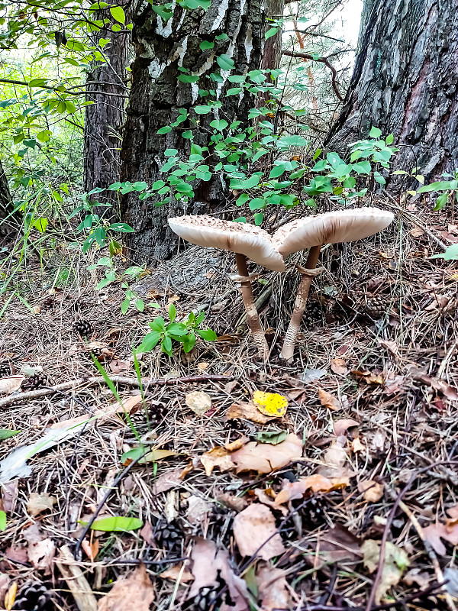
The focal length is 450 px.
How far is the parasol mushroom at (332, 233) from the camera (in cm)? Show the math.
Endpoints: (389, 212), (282, 359)
Actual span: about 23.1 cm
Span in pixels = sqrt((389 - 282)^2 + (359 - 212)^2) = 182 px
Distance = focal length * actual span / span in pixels = 450 * 23.1 / 182 = 57.1 cm
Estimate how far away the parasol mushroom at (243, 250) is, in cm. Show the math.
Endpoints: (169, 218), (267, 357)
Actual span: about 21.8 cm
Span in pixels = sqrt((267 - 169)^2 + (357 - 218)^2) = 170 px
Distance = focal length * actual span / span in pixels = 450 * 21.8 / 170 = 57.7 cm
